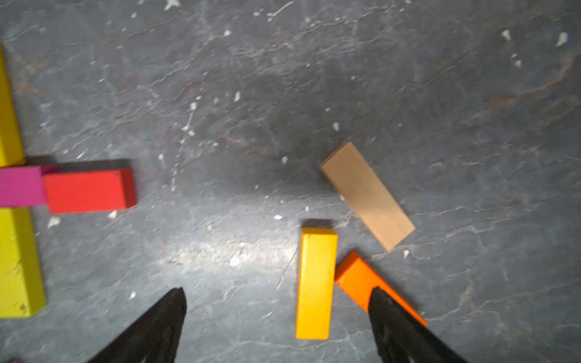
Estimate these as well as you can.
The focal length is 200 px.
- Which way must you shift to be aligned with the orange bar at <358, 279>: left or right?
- right
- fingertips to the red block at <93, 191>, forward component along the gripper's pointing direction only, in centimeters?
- 8cm
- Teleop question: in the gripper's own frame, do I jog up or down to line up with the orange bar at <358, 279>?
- down
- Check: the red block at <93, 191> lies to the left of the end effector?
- yes
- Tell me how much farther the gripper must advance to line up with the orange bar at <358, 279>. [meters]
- 0.06m
